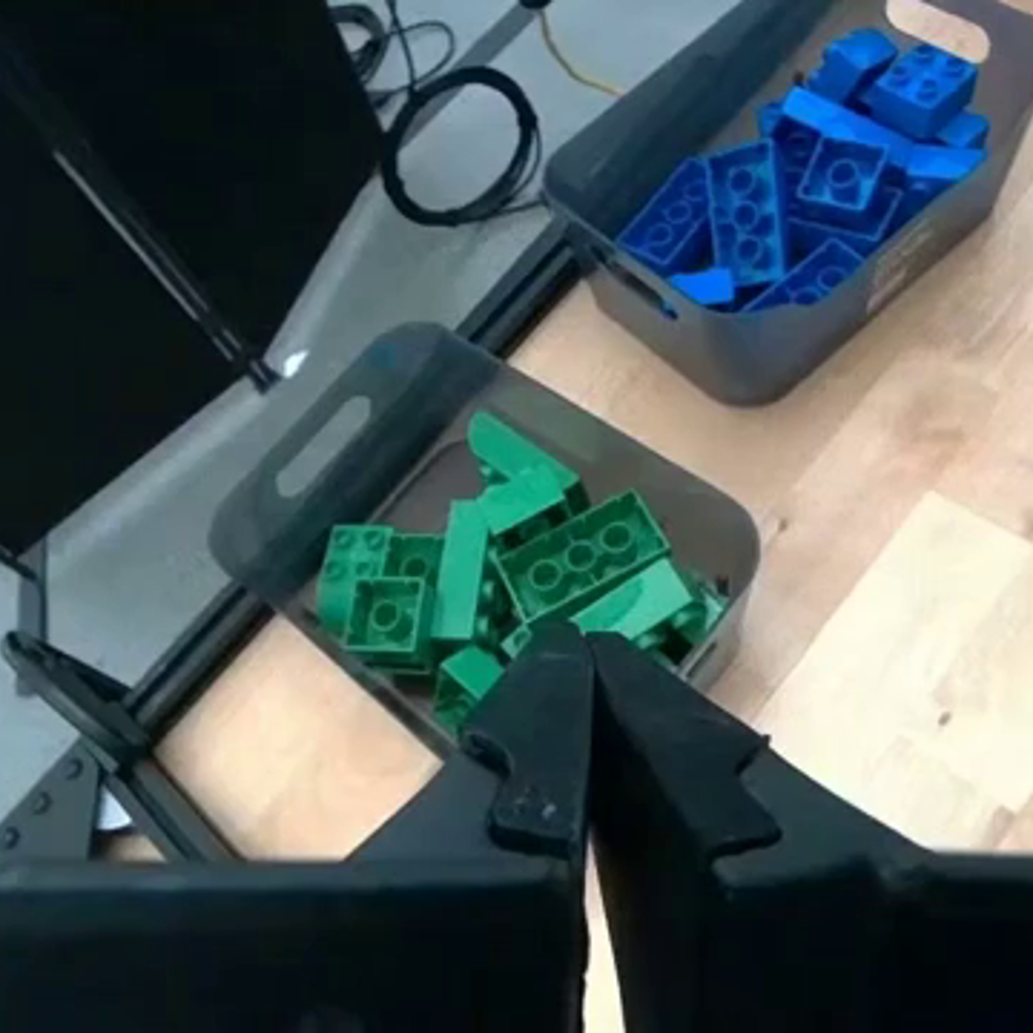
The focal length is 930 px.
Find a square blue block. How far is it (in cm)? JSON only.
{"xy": [747, 185], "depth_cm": 44.0}
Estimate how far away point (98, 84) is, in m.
1.227
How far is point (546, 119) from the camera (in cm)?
174.4
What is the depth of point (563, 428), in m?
0.397
